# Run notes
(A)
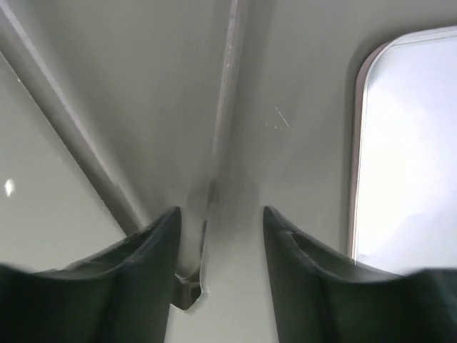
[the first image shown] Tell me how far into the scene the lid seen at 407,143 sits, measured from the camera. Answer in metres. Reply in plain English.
Around 0.153 metres.
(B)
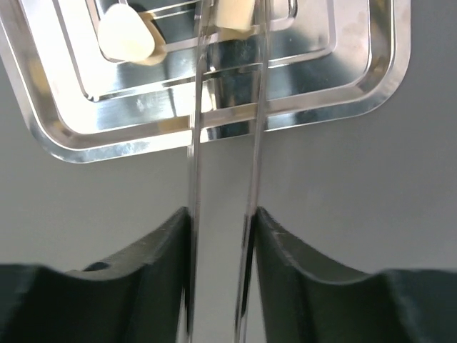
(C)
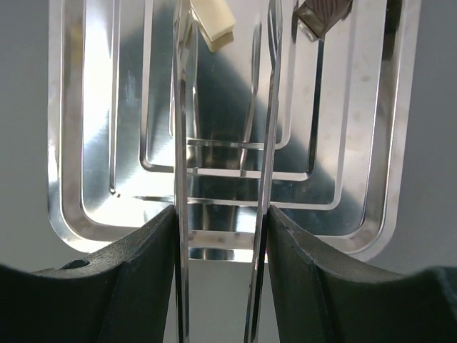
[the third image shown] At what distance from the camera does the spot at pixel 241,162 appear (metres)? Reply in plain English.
Looks like 0.212 metres.
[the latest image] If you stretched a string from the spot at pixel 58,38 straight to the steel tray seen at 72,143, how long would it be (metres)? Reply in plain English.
Around 0.073 metres.
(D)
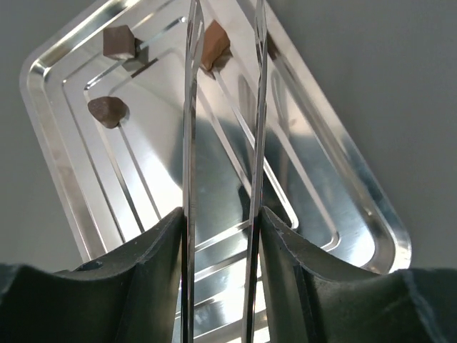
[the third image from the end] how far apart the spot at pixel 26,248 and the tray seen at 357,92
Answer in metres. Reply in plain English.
Straight line: 0.289 metres.
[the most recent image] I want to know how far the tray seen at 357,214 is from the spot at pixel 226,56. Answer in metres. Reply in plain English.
0.170 metres
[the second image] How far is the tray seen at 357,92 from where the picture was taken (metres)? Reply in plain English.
That's 0.184 metres.
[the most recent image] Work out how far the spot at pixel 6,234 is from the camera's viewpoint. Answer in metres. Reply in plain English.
Roughly 0.299 metres.
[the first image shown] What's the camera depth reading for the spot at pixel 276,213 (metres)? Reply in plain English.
Roughly 0.130 metres.
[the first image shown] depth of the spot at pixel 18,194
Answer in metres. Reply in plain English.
Estimated at 0.150 metres.
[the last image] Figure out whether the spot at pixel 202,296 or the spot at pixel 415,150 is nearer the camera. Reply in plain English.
The spot at pixel 415,150 is nearer the lens.
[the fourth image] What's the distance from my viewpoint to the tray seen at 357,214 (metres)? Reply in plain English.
It's roughly 0.210 metres from the lens.
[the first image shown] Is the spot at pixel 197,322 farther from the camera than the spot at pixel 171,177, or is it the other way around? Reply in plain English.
The spot at pixel 197,322, I'd say.
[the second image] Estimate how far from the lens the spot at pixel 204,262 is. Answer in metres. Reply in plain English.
It's roughly 0.232 metres from the lens.
